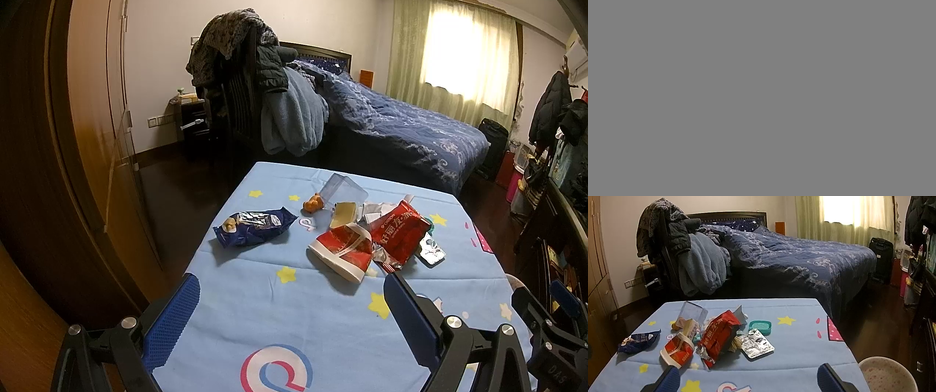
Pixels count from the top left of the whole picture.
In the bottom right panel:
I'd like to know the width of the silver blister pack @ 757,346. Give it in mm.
Something like 58 mm.
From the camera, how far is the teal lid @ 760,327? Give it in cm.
That's 40.0 cm.
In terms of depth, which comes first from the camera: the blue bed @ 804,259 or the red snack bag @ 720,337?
That would be the red snack bag.
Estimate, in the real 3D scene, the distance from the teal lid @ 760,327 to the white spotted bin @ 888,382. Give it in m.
Best guess: 0.441 m.
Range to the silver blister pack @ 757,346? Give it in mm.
Its depth is about 342 mm.
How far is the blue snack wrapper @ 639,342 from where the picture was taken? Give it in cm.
34.6 cm, roughly.
